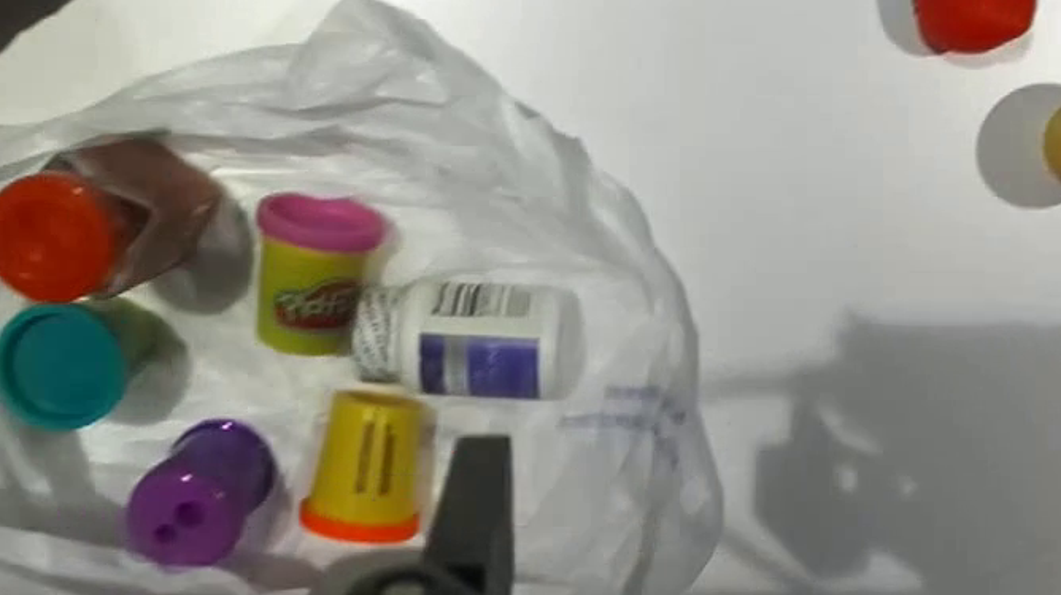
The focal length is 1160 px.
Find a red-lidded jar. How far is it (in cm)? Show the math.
Location: (48, 235)
Endpoints: (68, 153), (135, 286)
Apparent size = sqrt((135 - 68)^2 + (286 - 153)^2) = 149 px
Real size ≈ 5.2 cm
Distance = focal length * real size / apparent size = 1160 * 5.2 / 149 = 40.5 cm
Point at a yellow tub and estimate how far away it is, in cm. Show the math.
Location: (367, 464)
Endpoints: (356, 542), (385, 390)
Apparent size = sqrt((385 - 356)^2 + (542 - 390)^2) = 155 px
Real size ≈ 6.4 cm
Distance = focal length * real size / apparent size = 1160 * 6.4 / 155 = 47.9 cm
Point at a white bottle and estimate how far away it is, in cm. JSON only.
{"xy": [486, 340], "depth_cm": 45.5}
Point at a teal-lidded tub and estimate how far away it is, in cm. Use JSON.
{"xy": [57, 368], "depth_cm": 45.9}
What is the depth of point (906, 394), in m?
0.514
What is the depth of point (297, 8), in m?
0.480
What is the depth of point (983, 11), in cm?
43.5
